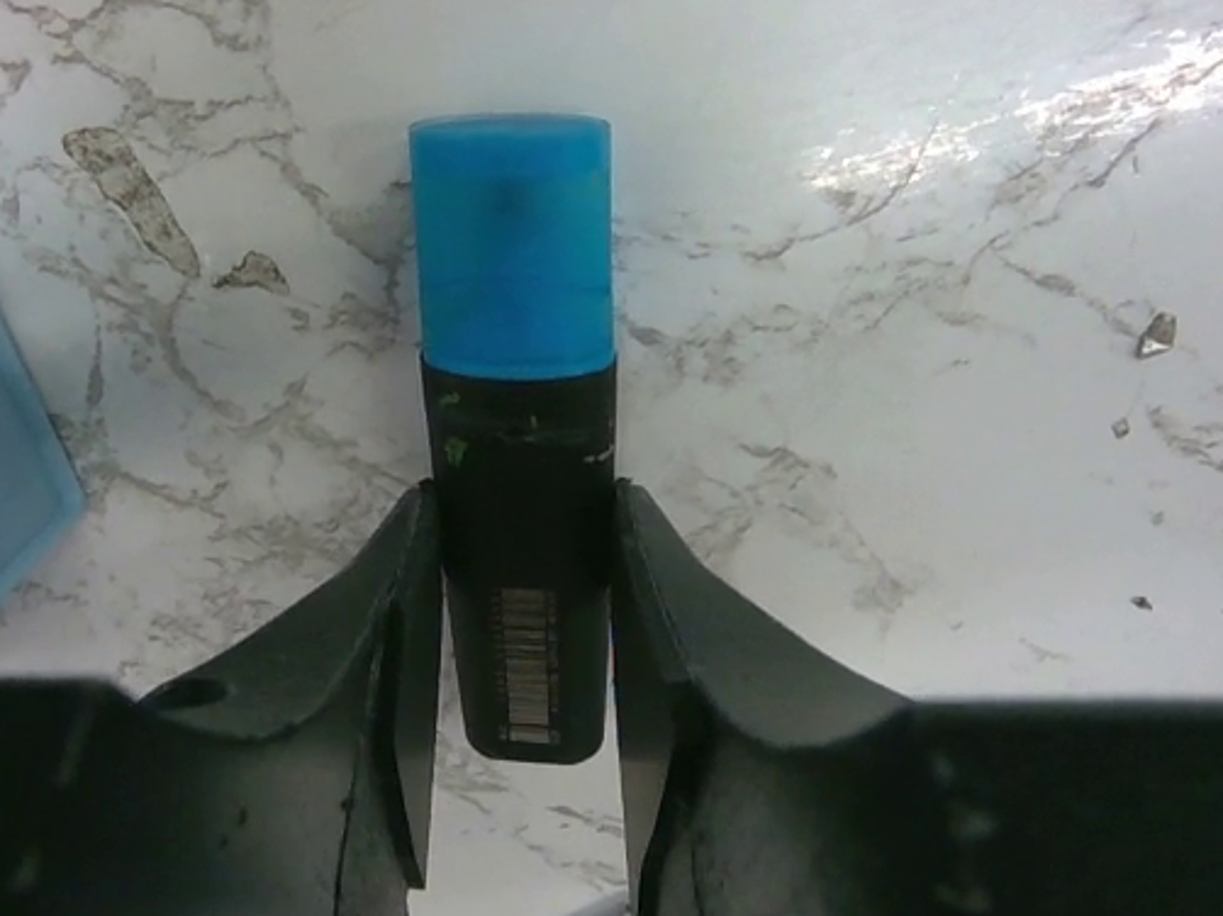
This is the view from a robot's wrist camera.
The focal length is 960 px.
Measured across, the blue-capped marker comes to 2.5 centimeters.
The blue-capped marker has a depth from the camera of 11.4 centimeters.
